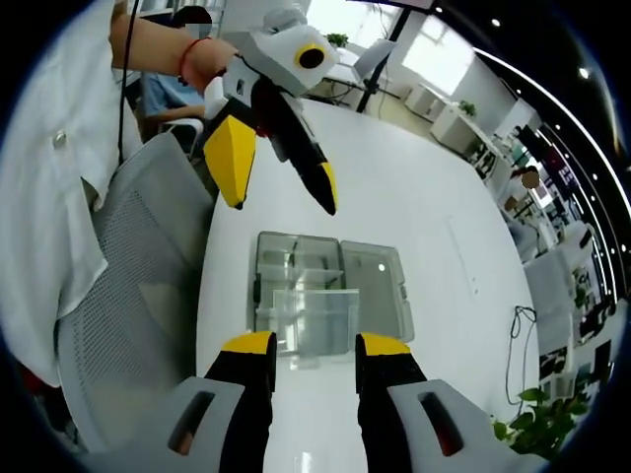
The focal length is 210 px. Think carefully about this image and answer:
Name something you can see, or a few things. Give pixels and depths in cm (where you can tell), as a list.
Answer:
- box [295,258]: 31.9 cm
- grey mesh chair [127,297]

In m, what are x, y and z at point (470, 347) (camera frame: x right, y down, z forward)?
(0.344, 0.236, 0.323)

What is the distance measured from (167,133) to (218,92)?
18.0 cm

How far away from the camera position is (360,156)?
52.2 centimetres

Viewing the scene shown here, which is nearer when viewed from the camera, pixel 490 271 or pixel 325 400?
pixel 325 400

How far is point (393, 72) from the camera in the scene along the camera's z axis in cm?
319.5

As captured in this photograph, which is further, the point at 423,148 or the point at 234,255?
the point at 423,148

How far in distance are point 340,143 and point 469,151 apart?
4.174m

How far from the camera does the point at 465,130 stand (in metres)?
2.652

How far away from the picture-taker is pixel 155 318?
0.192 meters

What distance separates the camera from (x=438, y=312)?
345 mm

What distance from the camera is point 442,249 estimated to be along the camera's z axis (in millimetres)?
437

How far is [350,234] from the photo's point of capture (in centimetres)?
37.7

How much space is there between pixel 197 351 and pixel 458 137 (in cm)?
431.0

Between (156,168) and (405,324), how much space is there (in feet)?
1.373

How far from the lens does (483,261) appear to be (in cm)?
48.1

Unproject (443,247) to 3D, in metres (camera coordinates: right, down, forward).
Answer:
(0.310, 0.016, 0.442)

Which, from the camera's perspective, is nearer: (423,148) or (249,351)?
(249,351)
